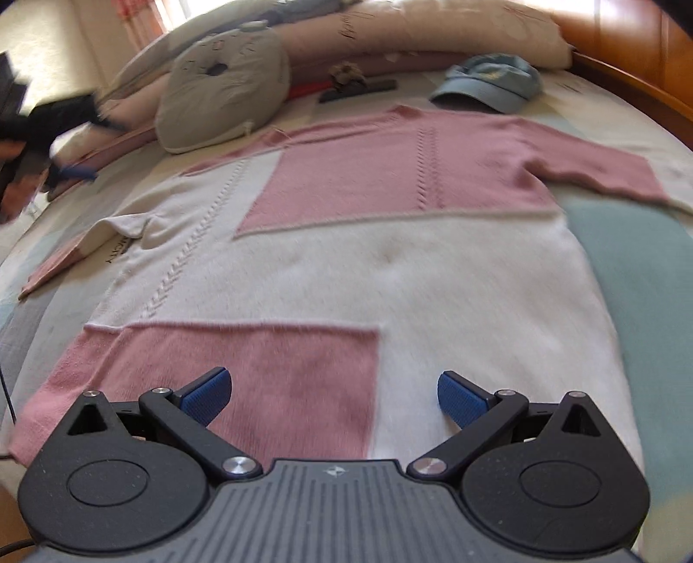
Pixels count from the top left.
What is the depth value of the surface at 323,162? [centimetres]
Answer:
From where the picture was taken, the surface at 323,162 is about 34.1 cm away.
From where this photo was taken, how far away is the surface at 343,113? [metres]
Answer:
From the viewpoint of this photo, the surface at 343,113 is 0.472 m away.
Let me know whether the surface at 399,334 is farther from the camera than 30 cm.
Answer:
No
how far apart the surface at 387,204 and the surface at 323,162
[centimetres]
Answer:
The straight-line distance between the surface at 387,204 and the surface at 323,162 is 12.7 cm.
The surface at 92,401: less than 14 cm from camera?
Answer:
Yes
